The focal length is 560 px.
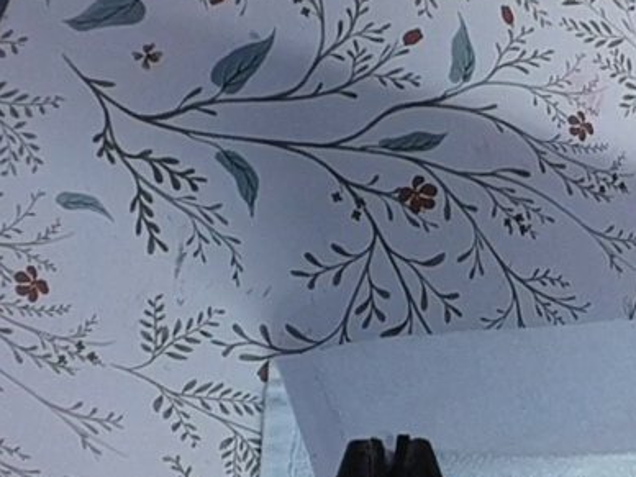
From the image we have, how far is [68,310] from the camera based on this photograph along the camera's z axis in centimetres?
20.7

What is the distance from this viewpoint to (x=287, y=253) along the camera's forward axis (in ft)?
0.72

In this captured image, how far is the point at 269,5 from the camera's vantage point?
0.709 ft

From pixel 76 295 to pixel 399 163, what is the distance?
142mm

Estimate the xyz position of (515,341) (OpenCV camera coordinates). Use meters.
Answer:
(0.083, 0.046, 0.227)

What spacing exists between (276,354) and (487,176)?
0.385 feet

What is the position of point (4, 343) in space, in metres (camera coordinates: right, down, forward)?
(-0.128, 0.045, 0.203)

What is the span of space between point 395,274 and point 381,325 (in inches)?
0.86

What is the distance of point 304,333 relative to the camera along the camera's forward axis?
22.3 centimetres

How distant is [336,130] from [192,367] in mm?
112

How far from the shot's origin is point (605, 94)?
24.3cm

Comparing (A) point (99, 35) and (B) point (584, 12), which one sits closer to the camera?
(A) point (99, 35)

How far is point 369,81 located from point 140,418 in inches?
6.60

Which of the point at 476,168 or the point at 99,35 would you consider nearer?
the point at 99,35

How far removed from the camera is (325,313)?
0.735 feet

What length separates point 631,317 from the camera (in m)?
0.25

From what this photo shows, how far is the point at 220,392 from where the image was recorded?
218 mm

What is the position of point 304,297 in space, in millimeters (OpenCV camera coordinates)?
(-6, 23, 223)

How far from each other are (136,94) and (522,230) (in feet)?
0.57

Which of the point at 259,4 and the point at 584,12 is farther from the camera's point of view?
the point at 584,12

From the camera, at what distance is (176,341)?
215mm
